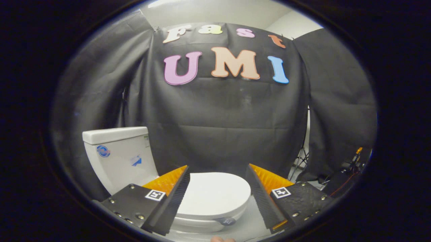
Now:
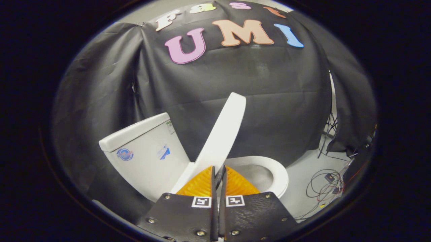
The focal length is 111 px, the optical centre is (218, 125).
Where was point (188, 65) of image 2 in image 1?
[177, 87]
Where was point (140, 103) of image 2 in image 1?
[125, 111]
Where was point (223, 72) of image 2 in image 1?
[205, 101]
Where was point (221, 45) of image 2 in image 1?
[210, 75]
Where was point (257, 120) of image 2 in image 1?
[226, 149]
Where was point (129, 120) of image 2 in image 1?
[111, 124]
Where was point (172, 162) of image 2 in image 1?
[141, 171]
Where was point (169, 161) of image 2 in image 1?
[139, 169]
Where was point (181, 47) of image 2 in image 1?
[176, 68]
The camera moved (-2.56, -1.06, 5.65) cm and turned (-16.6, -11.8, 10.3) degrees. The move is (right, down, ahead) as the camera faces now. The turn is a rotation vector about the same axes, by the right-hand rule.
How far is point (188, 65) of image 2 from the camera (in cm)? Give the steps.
Match in image 1: (177, 87)
Lens distortion: too large to triangulate
Depth ≈ 63.7 cm
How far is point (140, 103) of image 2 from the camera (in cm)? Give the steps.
Match in image 1: (125, 111)
Lens distortion: too large to triangulate
Depth ≈ 63.6 cm
